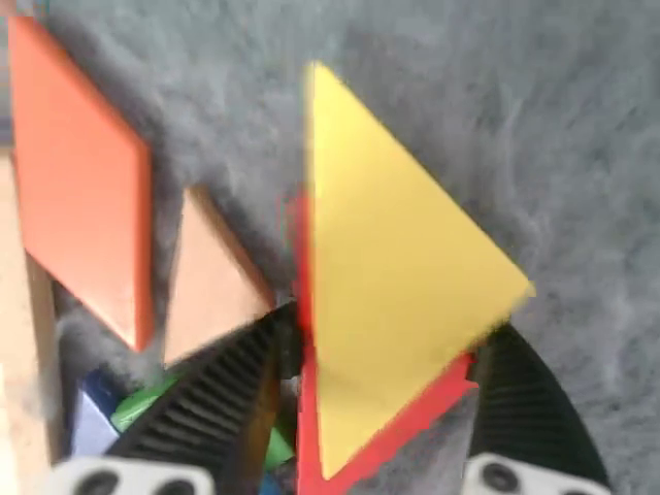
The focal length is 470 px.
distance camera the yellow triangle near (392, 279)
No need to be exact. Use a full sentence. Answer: The picture puts the yellow triangle near (392, 279) at a depth of 106 millimeters.
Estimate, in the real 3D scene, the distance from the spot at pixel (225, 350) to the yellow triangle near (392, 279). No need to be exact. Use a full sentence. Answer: Measured point to point, the spot at pixel (225, 350) and the yellow triangle near (392, 279) are 40 millimeters apart.
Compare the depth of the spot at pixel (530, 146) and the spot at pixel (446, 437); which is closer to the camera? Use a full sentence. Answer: Out of the spot at pixel (530, 146) and the spot at pixel (446, 437), closest to the camera is the spot at pixel (530, 146).
